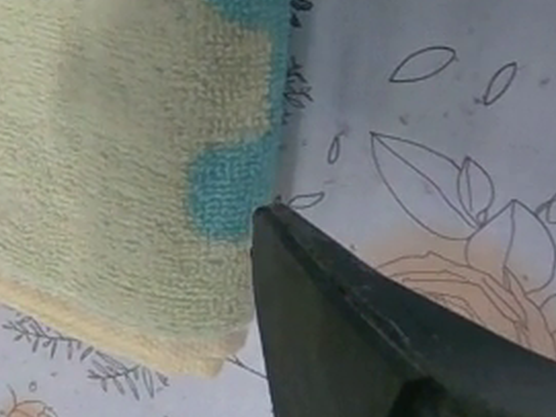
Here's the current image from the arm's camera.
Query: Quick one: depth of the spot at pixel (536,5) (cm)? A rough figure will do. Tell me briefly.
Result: From the viewpoint of this photo, the spot at pixel (536,5) is 16 cm away.
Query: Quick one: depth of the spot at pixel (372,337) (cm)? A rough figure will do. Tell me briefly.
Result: From the viewpoint of this photo, the spot at pixel (372,337) is 9 cm away.
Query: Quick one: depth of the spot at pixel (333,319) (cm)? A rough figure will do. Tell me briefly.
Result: From the viewpoint of this photo, the spot at pixel (333,319) is 10 cm away.
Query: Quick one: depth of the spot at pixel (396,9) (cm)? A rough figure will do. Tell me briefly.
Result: From the viewpoint of this photo, the spot at pixel (396,9) is 17 cm away.
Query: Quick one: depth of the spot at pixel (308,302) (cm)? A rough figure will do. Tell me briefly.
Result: From the viewpoint of this photo, the spot at pixel (308,302) is 11 cm away.
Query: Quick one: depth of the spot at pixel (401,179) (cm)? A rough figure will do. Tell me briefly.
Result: From the viewpoint of this photo, the spot at pixel (401,179) is 18 cm away.
